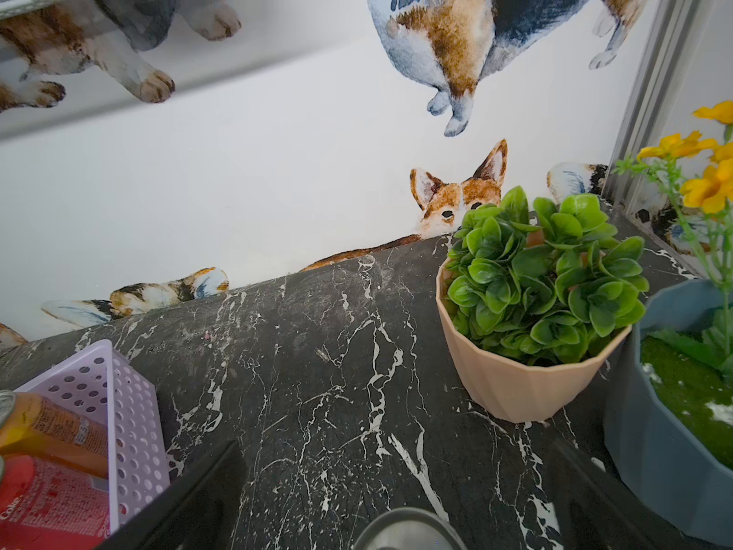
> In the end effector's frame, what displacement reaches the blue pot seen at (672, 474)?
right by 15.6 cm, down by 8.2 cm, forward by 4.8 cm
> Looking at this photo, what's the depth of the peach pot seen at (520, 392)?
21.9 cm
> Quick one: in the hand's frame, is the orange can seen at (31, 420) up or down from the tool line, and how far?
down by 13.2 cm
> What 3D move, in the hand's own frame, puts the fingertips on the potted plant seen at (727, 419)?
right by 21.0 cm, down by 7.4 cm, forward by 7.7 cm
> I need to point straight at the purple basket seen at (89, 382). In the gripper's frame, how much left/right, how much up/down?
left by 34.8 cm, down by 16.5 cm
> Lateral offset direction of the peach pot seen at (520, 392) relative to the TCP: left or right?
right
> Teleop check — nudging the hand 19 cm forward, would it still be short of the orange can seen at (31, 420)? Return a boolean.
false
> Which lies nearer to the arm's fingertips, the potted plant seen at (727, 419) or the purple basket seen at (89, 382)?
the potted plant
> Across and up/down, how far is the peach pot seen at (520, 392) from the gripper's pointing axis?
right by 8.8 cm, down by 7.8 cm
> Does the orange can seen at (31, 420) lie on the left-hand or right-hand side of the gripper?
left
